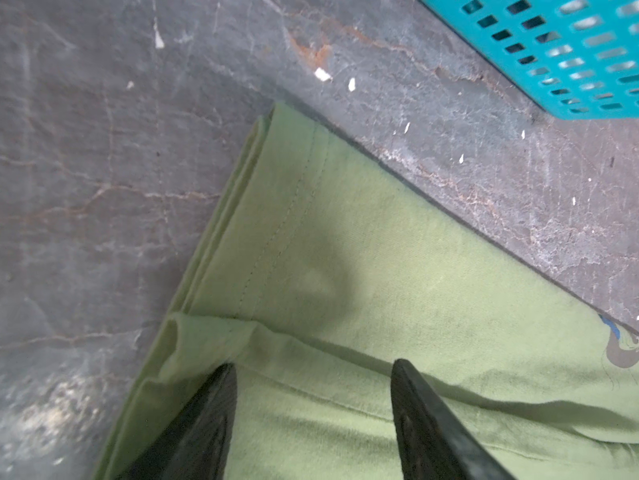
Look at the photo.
Input: my fingertips and the cloth at (336,279): how far apart?
Output: around 3.9 centimeters
Input: My fingers need to get to the teal basket at (600,59). Left or right, up or down, forward or back, by how much each?
Output: 13.1 centimeters right, 9.8 centimeters up, 7.7 centimeters forward
